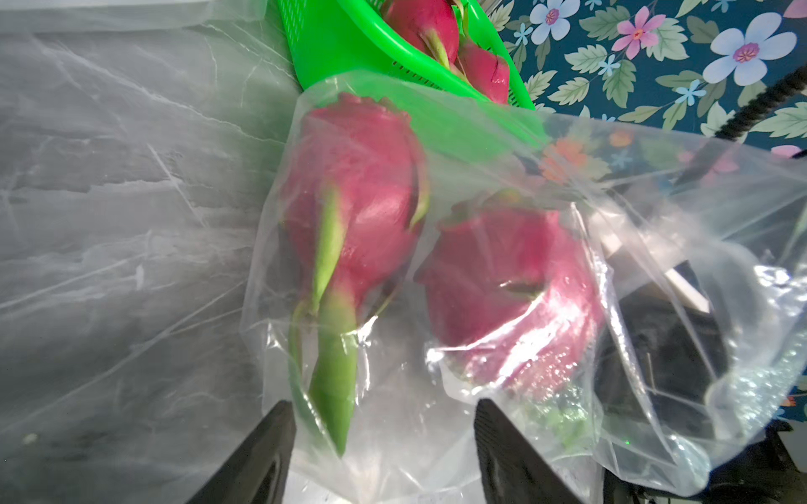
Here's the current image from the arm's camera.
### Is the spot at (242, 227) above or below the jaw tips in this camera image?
Above

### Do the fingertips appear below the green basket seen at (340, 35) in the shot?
Yes

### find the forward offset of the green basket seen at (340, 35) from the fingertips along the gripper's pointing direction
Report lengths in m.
Approximately 0.174 m

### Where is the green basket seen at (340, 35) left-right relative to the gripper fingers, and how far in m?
Left by 0.034 m

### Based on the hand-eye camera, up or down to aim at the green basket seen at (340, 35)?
Up

